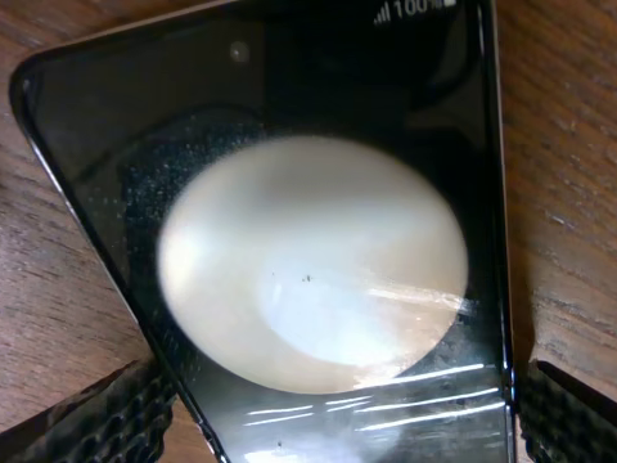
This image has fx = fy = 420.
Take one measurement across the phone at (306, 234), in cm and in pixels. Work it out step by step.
Actual span ≈ 7.4 cm
Endpoints: (92, 245), (504, 224)
Span in pixels = sqrt((504 - 92)^2 + (245 - 224)^2) = 413 px
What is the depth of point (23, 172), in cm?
7.3
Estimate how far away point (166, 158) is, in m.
0.067
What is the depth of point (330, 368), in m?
0.087
